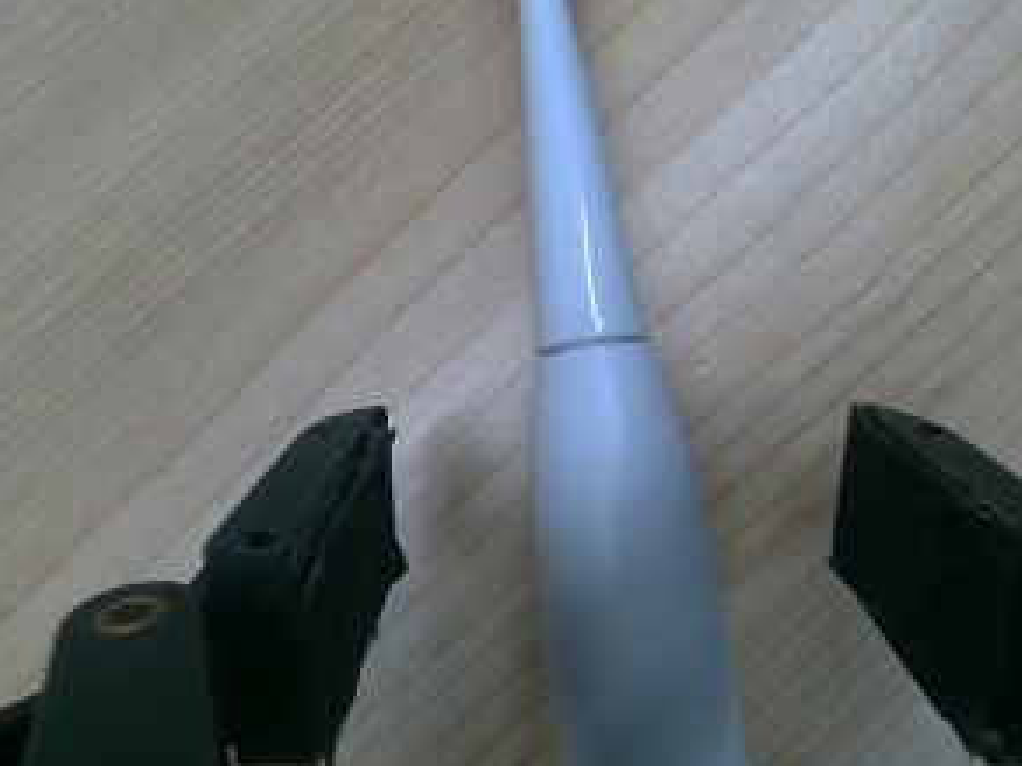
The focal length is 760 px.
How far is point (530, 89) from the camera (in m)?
0.108
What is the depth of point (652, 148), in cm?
11.9
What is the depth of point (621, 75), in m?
0.120
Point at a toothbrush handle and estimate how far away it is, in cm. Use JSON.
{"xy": [624, 575], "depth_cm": 9.4}
